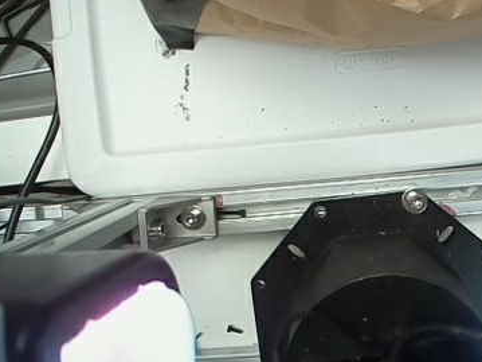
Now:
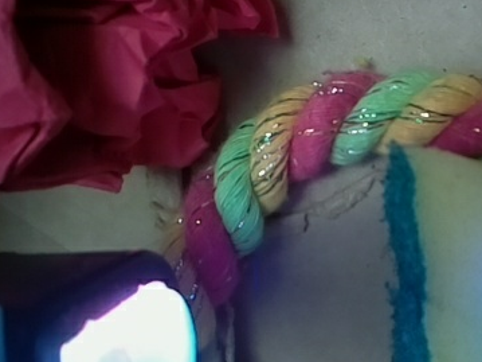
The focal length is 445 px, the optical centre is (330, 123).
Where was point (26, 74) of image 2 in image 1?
out of view
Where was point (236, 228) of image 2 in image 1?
out of view
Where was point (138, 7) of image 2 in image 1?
out of view
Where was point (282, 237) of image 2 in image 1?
out of view
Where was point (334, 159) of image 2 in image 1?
out of view
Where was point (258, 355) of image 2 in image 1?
out of view
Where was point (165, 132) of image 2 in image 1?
out of view
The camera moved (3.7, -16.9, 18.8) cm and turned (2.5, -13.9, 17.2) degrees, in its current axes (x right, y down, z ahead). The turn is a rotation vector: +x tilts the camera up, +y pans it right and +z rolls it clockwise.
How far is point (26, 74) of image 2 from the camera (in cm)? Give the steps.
In image 1: out of view, so can't triangulate
Depth by eye ≈ 5.1 cm
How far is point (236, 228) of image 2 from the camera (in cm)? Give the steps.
In image 1: out of view, so can't triangulate
Depth by eye ≈ 8.5 cm
